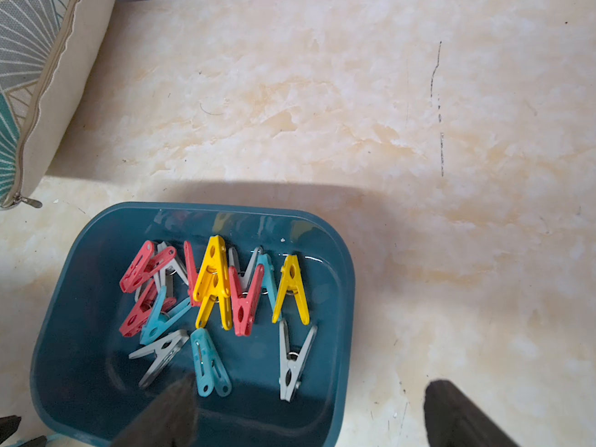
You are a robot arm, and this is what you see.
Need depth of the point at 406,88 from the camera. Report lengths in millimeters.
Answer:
That's 316 millimeters.
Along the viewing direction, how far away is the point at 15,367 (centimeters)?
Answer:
Depth: 32.1 centimeters.
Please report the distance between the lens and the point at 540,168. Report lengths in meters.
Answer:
Close to 0.257 meters.
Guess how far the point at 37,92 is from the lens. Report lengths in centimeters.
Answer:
31.2 centimeters, roughly.
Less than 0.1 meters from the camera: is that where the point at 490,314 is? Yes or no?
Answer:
No.
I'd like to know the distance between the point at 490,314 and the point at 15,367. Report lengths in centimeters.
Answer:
About 45.8 centimeters, straight-line.
